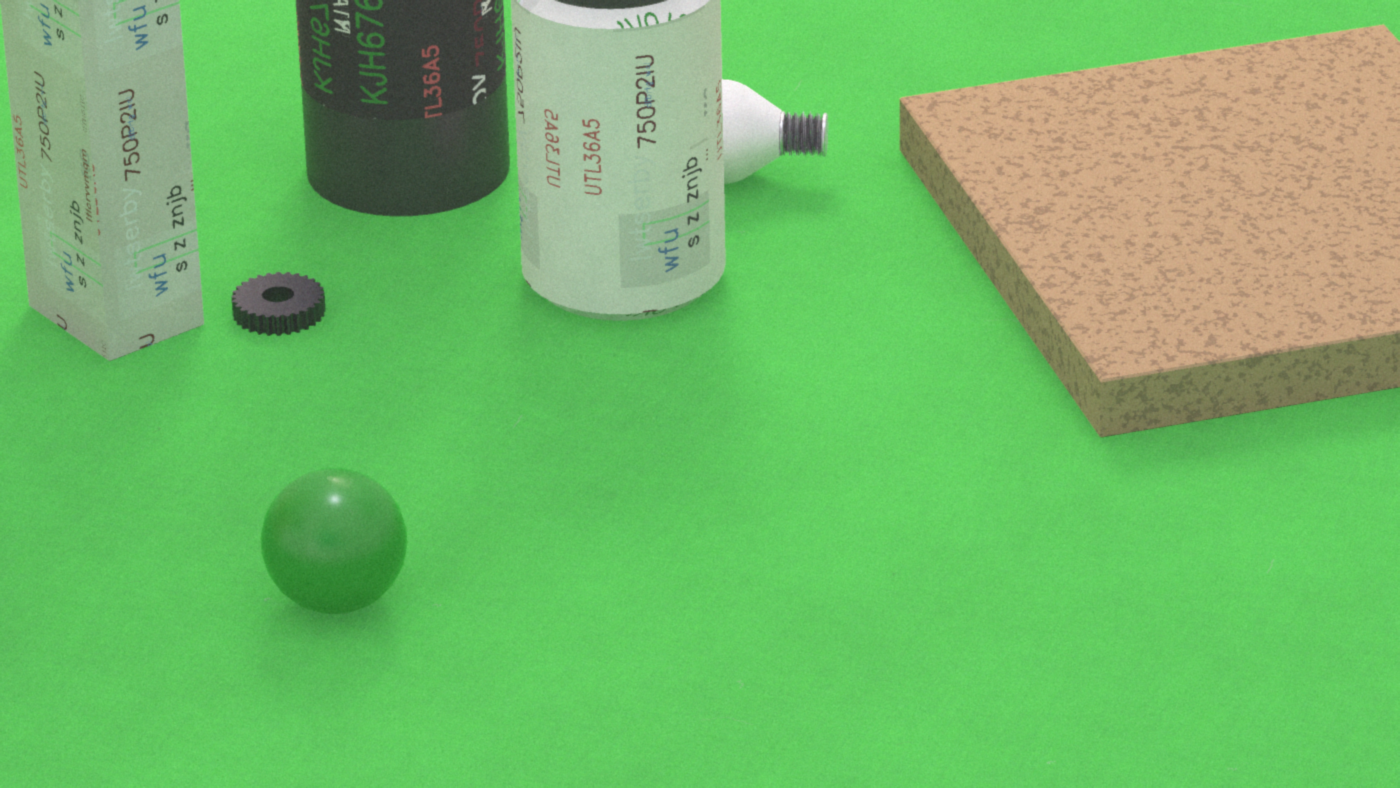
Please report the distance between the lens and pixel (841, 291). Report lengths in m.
1.88 m

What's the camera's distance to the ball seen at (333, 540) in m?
1.67 m

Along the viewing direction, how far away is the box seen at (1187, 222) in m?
1.87 m

